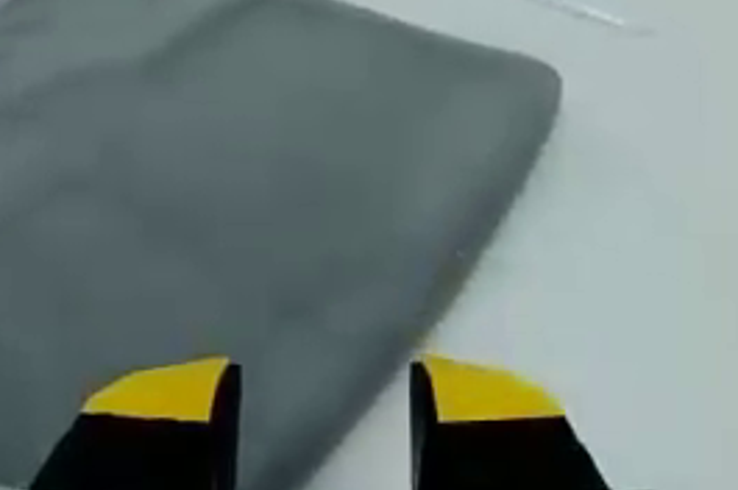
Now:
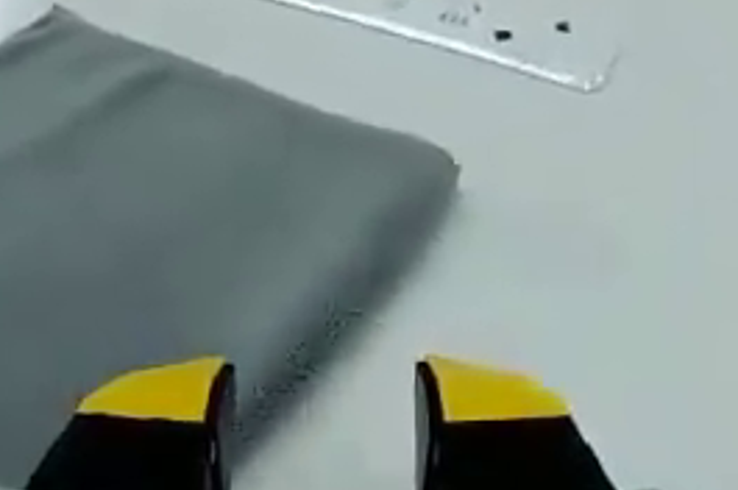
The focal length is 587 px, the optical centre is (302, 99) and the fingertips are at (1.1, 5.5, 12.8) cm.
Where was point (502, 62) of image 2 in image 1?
[566, 5]
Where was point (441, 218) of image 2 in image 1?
[546, 140]
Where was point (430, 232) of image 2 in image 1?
[537, 154]
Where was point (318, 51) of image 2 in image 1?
out of view
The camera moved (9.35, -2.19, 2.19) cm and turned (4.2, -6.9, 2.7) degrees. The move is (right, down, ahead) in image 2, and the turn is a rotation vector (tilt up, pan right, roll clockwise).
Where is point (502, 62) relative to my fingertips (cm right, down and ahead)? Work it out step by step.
In image 1: (566, 5)
Lens distortion: too large to triangulate
Depth by eye ≈ 28.4 cm
Right of the camera ≈ 10.1 cm
Down from the camera ≈ -1.8 cm
Offset = (right, down, depth) − fingertips = (10.1, -1.8, 28.4) − (1.1, 5.5, 12.8) = (9.0, -7.3, 15.6) cm
Would the fingertips close on that exact spot? no
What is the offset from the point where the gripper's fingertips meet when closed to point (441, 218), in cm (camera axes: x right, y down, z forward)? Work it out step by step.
In image 1: (546, 140)
Lens distortion: too large to triangulate
Depth by eye ≈ 22.1 cm
Right of the camera ≈ 5.4 cm
Down from the camera ≈ 4.7 cm
Offset = (right, down, depth) − fingertips = (5.4, 4.7, 22.1) − (1.1, 5.5, 12.8) = (4.3, -0.8, 9.3) cm
Would the fingertips close on that exact spot? no
